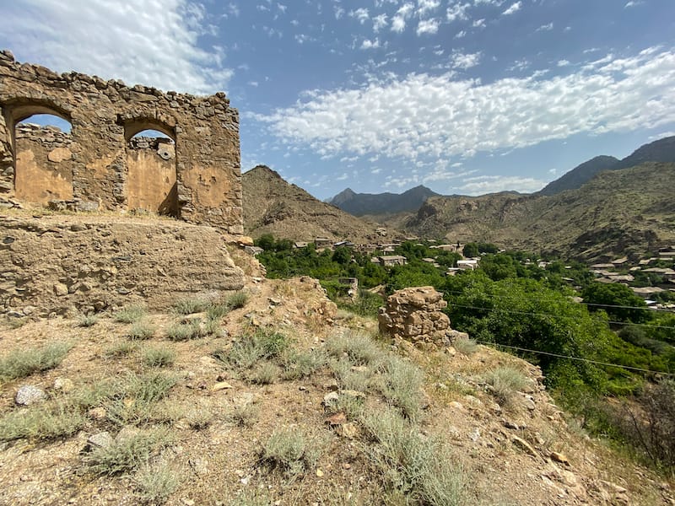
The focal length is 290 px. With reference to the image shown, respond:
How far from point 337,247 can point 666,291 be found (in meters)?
44.2

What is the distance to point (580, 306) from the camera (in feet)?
56.3

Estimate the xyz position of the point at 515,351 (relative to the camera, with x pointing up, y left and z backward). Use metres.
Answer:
(-4.51, -8.15, -13.43)

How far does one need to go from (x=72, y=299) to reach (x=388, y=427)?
5268mm

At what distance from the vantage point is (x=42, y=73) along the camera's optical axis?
249 inches

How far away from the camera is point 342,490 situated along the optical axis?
2.21 meters

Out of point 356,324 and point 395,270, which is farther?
point 395,270

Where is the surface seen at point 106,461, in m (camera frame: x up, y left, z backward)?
(-1.54, 1.70, -2.16)

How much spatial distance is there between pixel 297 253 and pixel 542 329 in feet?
130

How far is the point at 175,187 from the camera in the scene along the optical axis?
8.24m

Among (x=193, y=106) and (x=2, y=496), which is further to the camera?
(x=193, y=106)

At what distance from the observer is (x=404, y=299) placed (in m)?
7.00

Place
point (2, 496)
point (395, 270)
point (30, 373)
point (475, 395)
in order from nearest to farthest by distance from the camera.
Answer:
1. point (2, 496)
2. point (30, 373)
3. point (475, 395)
4. point (395, 270)

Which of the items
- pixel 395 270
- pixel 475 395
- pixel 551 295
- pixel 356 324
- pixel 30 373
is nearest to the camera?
pixel 30 373

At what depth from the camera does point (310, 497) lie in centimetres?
213

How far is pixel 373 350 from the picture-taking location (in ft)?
15.3

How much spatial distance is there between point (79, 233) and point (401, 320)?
21.0 feet

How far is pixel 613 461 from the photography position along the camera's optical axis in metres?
4.04

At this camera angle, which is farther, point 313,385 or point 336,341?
point 336,341

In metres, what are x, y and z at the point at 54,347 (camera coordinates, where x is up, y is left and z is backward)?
(-1.14, 3.41, -3.53)

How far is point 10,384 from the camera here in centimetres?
302

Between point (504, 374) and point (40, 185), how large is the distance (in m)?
12.1

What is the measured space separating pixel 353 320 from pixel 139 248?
5.03 metres
